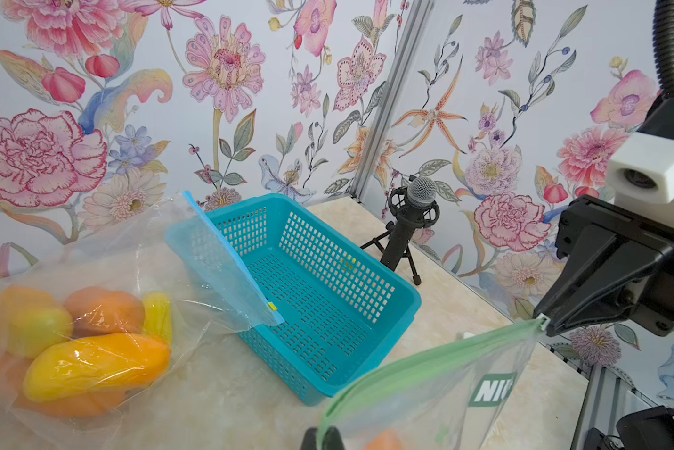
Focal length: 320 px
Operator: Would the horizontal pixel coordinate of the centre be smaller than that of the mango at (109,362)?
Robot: no
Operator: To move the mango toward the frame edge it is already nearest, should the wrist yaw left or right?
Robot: right
